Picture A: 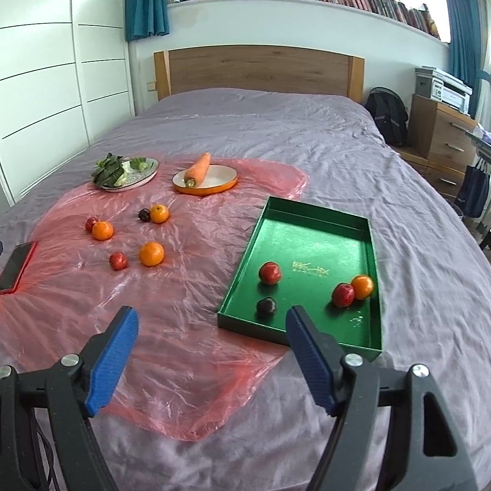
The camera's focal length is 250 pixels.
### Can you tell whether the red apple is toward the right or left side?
Right.

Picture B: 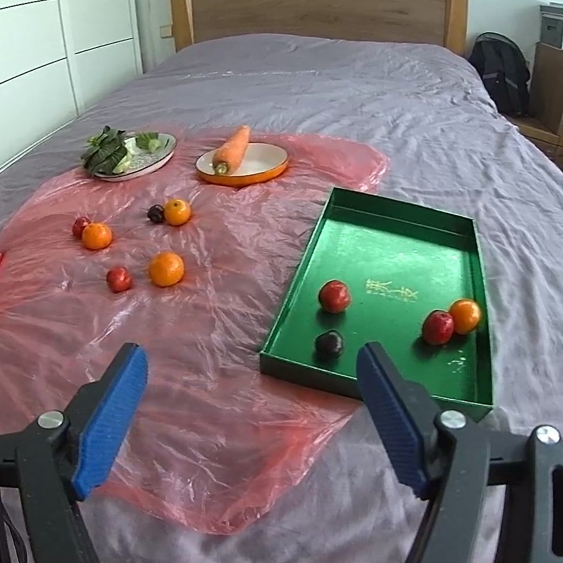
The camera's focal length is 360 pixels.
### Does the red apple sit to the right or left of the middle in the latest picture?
Right.

